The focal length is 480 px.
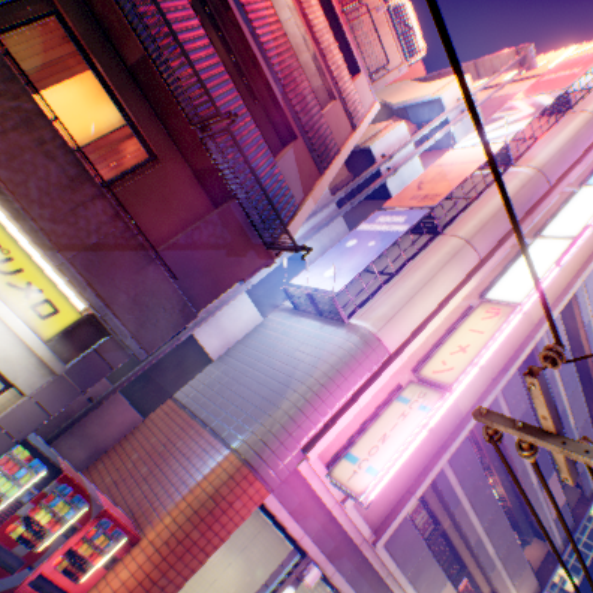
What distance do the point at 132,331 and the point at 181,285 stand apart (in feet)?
3.72

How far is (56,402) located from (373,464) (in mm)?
6622

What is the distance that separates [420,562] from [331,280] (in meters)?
9.05

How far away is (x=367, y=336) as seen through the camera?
41.8 ft

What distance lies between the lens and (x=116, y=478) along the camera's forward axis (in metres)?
13.0

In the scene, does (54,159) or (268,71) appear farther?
(268,71)

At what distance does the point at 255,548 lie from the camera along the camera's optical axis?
20.4 metres

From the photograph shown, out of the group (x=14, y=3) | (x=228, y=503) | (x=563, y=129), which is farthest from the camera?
(x=563, y=129)

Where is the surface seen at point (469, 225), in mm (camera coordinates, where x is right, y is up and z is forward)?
(5585, 2290, 14721)

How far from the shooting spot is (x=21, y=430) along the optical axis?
28.6 feet

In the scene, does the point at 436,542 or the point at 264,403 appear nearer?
the point at 264,403

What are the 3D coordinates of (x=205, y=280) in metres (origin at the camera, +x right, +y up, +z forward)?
(-1.59, 0.29, 9.14)

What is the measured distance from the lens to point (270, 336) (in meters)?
15.2

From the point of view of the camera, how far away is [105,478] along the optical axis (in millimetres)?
13274

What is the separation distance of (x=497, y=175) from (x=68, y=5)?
896cm

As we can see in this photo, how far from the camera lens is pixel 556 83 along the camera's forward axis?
19.2 meters

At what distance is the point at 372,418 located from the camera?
12668 millimetres

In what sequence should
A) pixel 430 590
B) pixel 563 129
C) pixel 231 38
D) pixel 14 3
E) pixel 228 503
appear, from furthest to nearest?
1. pixel 563 129
2. pixel 430 590
3. pixel 231 38
4. pixel 228 503
5. pixel 14 3

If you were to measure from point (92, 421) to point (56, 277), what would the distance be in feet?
23.4

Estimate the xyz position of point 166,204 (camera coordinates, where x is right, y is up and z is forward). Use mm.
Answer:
(-2439, 1796, 9829)

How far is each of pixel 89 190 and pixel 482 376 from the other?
1255 centimetres

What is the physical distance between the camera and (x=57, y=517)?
9903mm

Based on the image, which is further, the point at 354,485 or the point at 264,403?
the point at 264,403
